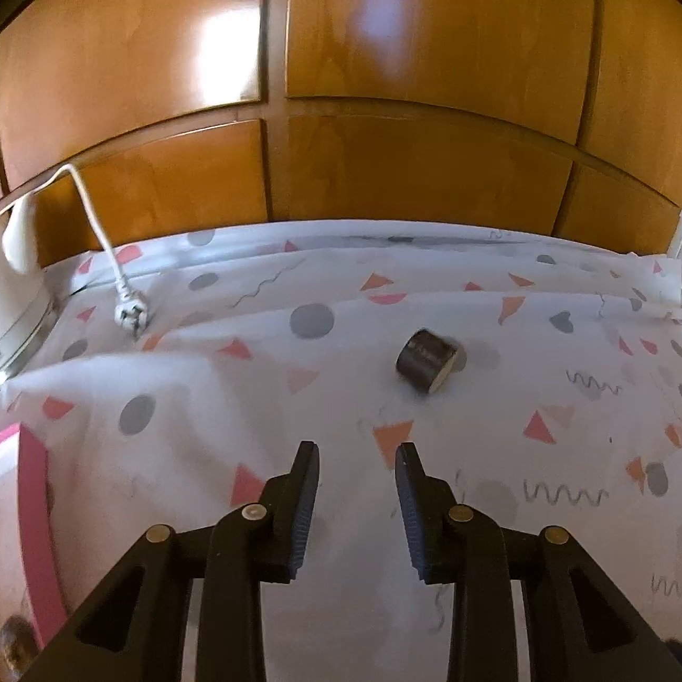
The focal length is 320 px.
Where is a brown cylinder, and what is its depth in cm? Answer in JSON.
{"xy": [427, 360], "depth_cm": 18.5}
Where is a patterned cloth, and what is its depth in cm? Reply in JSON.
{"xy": [542, 472], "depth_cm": 16.4}
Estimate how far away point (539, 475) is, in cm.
16.3
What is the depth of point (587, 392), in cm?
20.9
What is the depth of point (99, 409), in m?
0.168
